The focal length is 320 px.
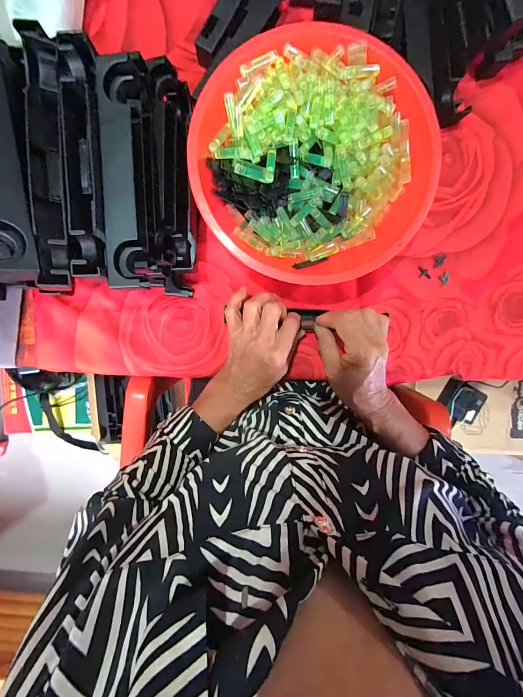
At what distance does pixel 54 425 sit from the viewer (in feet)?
2.734

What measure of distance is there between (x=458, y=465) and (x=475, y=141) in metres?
0.397

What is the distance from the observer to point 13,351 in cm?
39.8

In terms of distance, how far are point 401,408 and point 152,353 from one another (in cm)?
30.8

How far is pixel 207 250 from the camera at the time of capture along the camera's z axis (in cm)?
39.4

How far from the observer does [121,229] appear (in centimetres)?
27.3

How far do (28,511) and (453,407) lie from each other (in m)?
1.384

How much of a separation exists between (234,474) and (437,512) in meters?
0.152

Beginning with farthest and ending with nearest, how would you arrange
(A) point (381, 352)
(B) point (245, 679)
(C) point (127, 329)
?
(C) point (127, 329) → (A) point (381, 352) → (B) point (245, 679)

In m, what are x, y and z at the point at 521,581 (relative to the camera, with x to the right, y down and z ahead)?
(0.167, 0.149, 0.202)

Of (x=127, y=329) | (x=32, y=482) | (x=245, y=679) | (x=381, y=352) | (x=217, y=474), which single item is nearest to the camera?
(x=245, y=679)

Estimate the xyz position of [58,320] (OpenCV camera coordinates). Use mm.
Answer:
(-251, -34, 390)

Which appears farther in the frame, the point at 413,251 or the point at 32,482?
the point at 32,482

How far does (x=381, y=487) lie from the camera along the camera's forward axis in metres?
0.241

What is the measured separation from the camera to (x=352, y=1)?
0.349 metres

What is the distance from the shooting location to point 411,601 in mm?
154

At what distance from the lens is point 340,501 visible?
229 mm

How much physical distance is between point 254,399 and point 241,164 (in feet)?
0.856

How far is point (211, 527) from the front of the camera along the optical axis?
219 millimetres

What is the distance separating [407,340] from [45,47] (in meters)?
0.459

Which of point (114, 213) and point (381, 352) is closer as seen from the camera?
point (114, 213)

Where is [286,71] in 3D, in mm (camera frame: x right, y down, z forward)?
(25, -285, 324)

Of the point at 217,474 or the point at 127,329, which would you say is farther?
the point at 127,329
